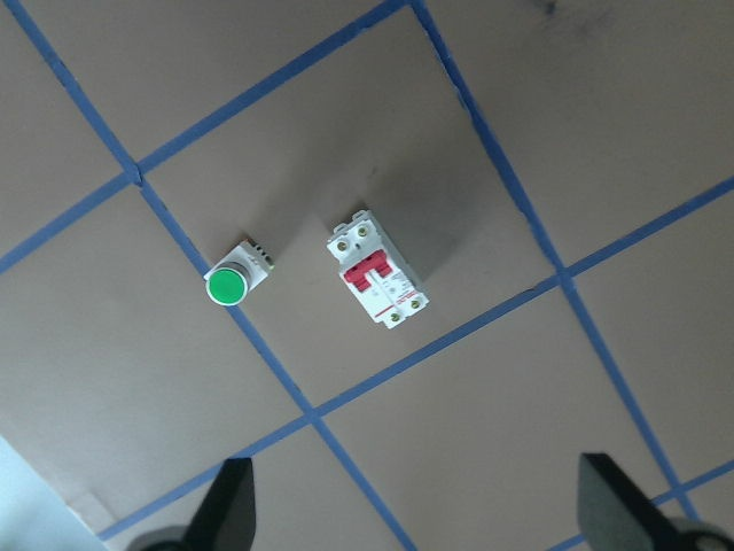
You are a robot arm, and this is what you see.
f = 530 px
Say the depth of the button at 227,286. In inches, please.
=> 14.2
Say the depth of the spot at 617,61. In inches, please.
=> 13.4
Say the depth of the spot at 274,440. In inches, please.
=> 17.0
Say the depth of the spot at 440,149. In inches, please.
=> 14.2
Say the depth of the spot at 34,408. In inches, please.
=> 16.9
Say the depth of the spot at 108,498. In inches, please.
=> 17.8
